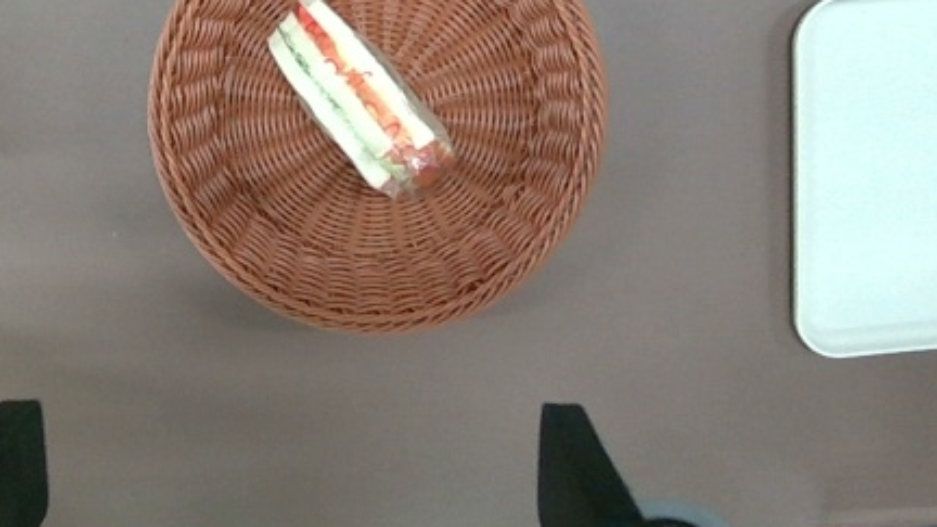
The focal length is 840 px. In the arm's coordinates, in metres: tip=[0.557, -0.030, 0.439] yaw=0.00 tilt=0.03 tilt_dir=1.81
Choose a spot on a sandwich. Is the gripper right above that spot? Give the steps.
Sandwich: pixel (356, 96)
Spot straight below the gripper: (346, 137)
Offset right in the picture ~ 0.009 m
Offset up in the picture ~ 0.037 m
Picture right, in the arm's axes = (cos(yaw), sin(yaw)) = (cos(0.00), sin(0.00)) = (1.000, 0.000)
Picture up, in the arm's axes = (-sin(yaw), cos(yaw)) = (0.000, 1.000)
Move = offset right * picture right + offset up * picture up = 0.009 * (1.000, 0.000) + 0.037 * (0.000, 1.000) = (0.009, 0.037) m
New position = tip + move = (0.557, -0.030) + (0.009, 0.037) = (0.566, 0.007) m
Length of the move = sqrt(0.009**2 + 0.037**2) = 0.038 m
Lined up (within 0.02 m)? 0.038 >= 0.02, so no
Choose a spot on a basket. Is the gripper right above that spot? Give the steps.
Basket: pixel (233, 211)
Spot straight below the gripper: (346, 137)
Offset right in the picture ~ -0.078 m
Offset up in the picture ~ -0.047 m
Picture right, in the arm's axes = (cos(yaw), sin(yaw)) = (cos(0.00), sin(0.00)) = (1.000, 0.000)
Picture up, in the arm's axes = (-sin(yaw), cos(yaw)) = (0.000, 1.000)
Move = offset right * picture right + offset up * picture up = -0.078 * (1.000, 0.000) + (-0.047) * (0.000, 1.000) = (-0.078, -0.047) m
New position = tip + move = (0.557, -0.030) + (-0.078, -0.047) = (0.479, -0.077) m
Length of the move = sqrt((-0.078)**2 + (-0.047)**2) = 0.091 m
Lined up (within 0.02 m)? 0.091 >= 0.02, so no
